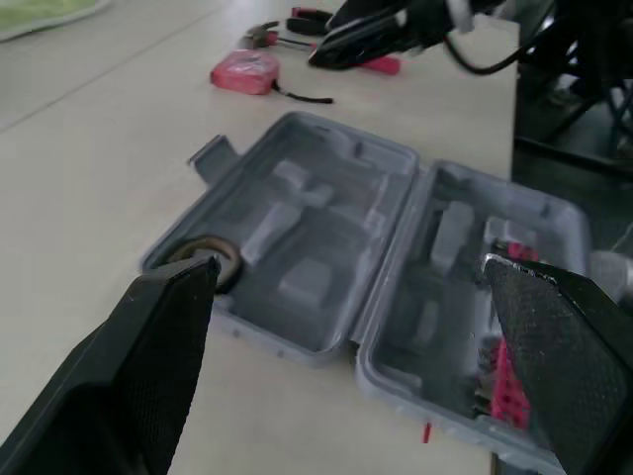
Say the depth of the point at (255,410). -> 186mm
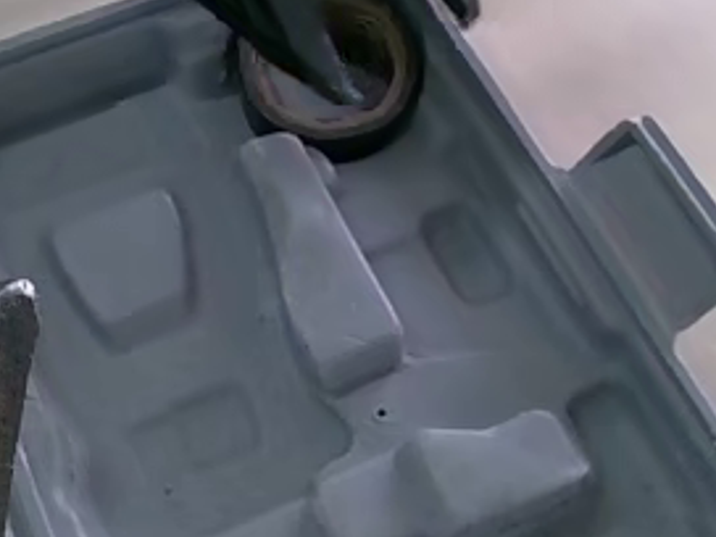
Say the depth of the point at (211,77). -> 237mm
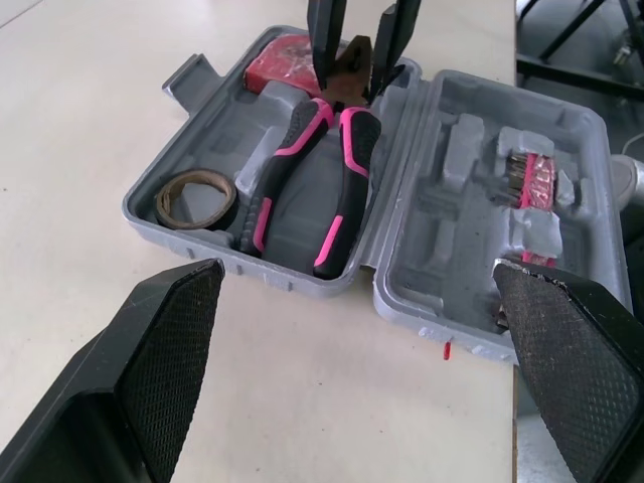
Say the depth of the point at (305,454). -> 159mm
